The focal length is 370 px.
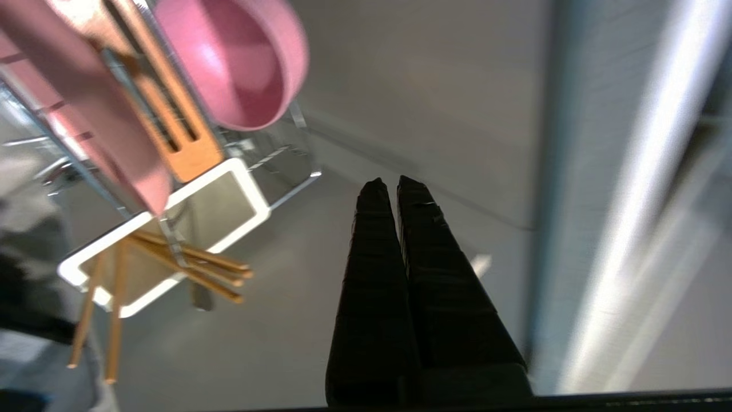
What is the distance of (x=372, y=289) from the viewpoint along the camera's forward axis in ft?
0.28

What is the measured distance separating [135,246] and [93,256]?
33mm

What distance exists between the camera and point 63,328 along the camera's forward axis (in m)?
0.62

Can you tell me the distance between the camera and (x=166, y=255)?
349 millimetres

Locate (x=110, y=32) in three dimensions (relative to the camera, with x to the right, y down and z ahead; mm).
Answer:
(-207, -144, 301)

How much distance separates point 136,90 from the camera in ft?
1.07

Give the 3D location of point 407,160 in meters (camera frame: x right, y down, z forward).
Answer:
(0.048, -0.058, 0.432)

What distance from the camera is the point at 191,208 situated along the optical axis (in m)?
0.38

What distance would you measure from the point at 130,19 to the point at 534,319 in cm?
50.4

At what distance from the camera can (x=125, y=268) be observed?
13.26 inches

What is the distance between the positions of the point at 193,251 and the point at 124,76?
164mm

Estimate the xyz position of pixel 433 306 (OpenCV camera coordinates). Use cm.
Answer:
(1.5, 2.1, 7.9)

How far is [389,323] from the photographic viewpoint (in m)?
0.08

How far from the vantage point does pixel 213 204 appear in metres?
0.39

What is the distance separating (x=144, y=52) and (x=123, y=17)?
0.03m

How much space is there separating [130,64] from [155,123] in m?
0.05

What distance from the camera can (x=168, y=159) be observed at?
0.36m
